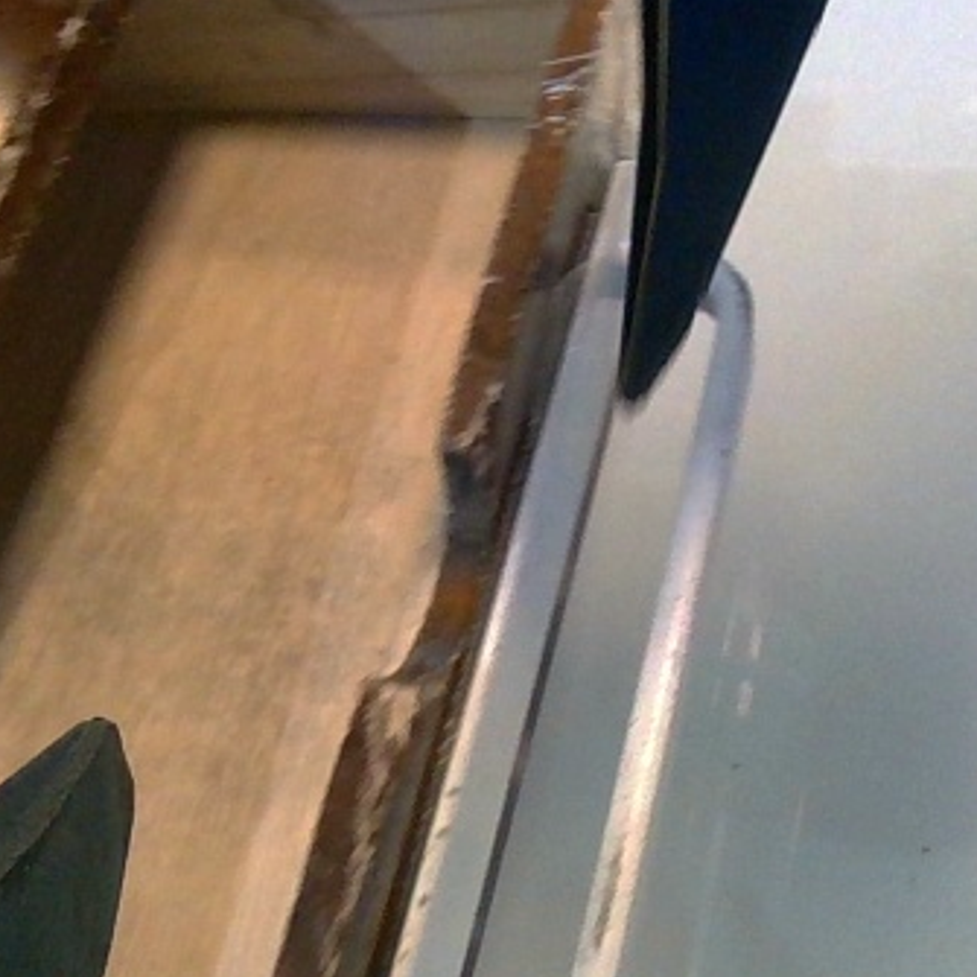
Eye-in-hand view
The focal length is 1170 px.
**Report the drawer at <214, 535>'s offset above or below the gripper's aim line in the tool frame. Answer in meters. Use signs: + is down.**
0.067

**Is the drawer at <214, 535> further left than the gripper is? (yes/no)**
Yes.

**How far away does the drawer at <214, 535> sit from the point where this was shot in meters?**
0.263

